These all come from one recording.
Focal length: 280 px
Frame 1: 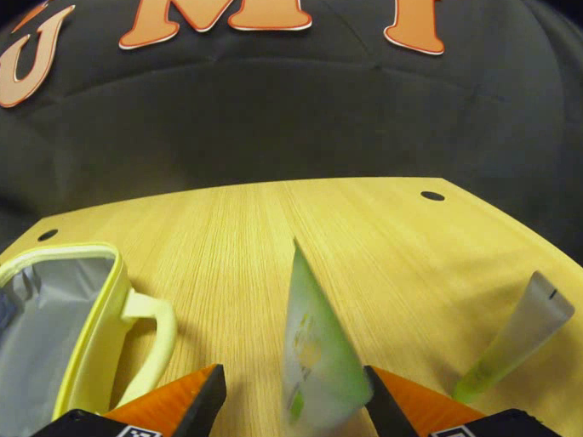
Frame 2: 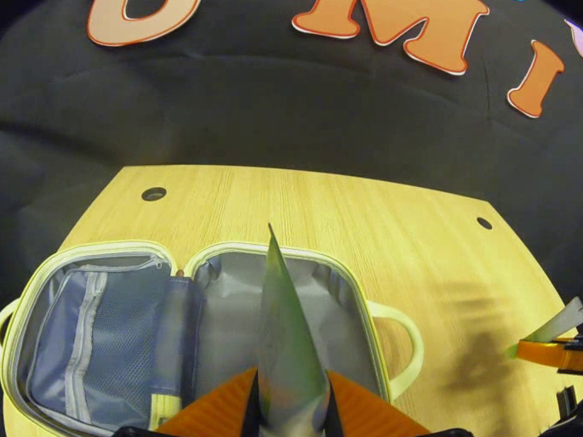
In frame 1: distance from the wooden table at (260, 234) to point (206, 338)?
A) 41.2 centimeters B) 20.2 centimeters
B)
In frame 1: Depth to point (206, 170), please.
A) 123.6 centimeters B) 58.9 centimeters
B)
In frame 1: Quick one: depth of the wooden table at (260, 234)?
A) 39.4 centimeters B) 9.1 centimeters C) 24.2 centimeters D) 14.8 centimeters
A)
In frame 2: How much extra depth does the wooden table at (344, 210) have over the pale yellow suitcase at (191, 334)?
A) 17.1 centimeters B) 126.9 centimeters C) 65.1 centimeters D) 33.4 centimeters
D)
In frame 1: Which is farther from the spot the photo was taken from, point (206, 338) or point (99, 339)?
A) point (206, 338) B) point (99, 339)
A)
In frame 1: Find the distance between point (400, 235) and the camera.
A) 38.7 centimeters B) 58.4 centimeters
A)
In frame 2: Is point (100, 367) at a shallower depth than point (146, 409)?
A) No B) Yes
A)
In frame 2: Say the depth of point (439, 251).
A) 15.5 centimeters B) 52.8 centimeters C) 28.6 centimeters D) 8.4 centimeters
B)
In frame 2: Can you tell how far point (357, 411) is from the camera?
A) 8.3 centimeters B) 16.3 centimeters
A)
